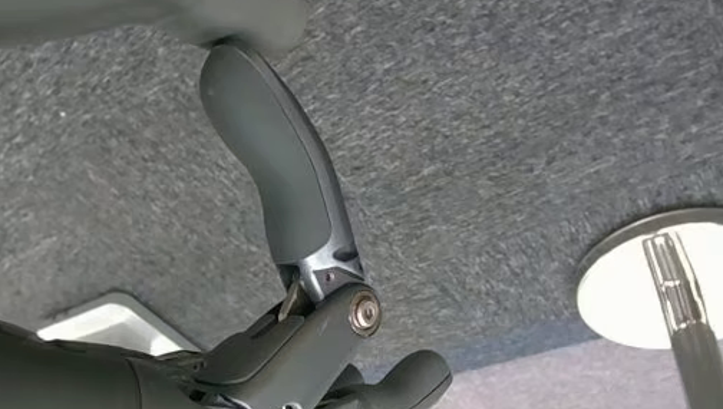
Between the surface at (666, 250) and the surface at (375, 62), how far is it?
(1) 0.529 metres (2) 0.320 metres
1
Say which is nearer to the lens: the surface at (712, 138) or the surface at (542, 273).
(1) the surface at (712, 138) (2) the surface at (542, 273)
1
Pick the nearer of the surface at (666, 250) and the surface at (476, 63).
(1) the surface at (476, 63) (2) the surface at (666, 250)
1
Order the surface at (593, 108) and the surface at (0, 281) by distance to the camera: which is closest?
(1) the surface at (593, 108) (2) the surface at (0, 281)
1
What distance separates the surface at (712, 138) from the surface at (542, 273)?
(1) 0.036 metres (2) 0.349 metres (3) 0.077 metres (4) 0.164 metres
2
Could you check if the surface at (375, 62) is closer to the camera than 2 metres?
(1) No (2) Yes
2
